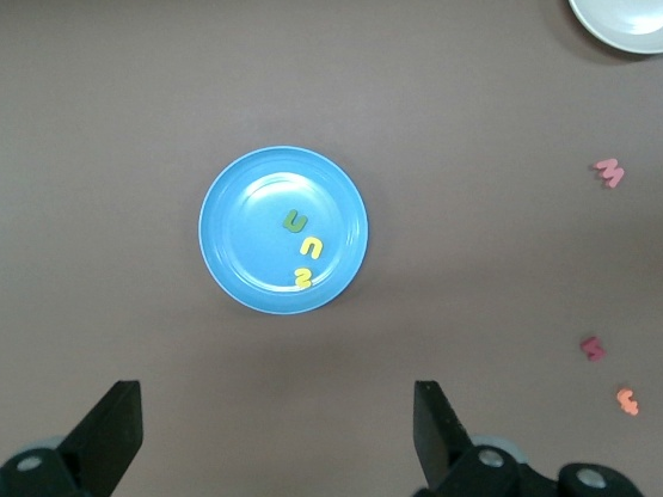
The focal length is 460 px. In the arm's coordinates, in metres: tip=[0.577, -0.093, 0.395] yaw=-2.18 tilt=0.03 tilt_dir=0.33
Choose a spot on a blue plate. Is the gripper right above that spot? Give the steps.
Blue plate: at (282, 222)
Going straight down, the gripper lands at: (307, 244)
Offset right in the picture ≈ -0.031 m
Offset up in the picture ≈ 0.026 m
Picture right, in the arm's axes = (cos(yaw), sin(yaw)) = (cos(-2.18), sin(-2.18)) = (-0.572, -0.820)
Picture up, in the arm's axes = (-sin(yaw), cos(yaw)) = (0.820, -0.572)
Move = offset right * picture right + offset up * picture up = -0.031 * (-0.572, -0.820) + 0.026 * (0.820, -0.572) = (0.039, 0.011) m
Goal = tip + move = (0.577, -0.093) + (0.039, 0.011) = (0.616, -0.082) m
Length of the move = sqrt(0.039^2 + 0.011^2) = 0.041 m
Lined up (within 0.02 m)? 0.041 >= 0.02, so no
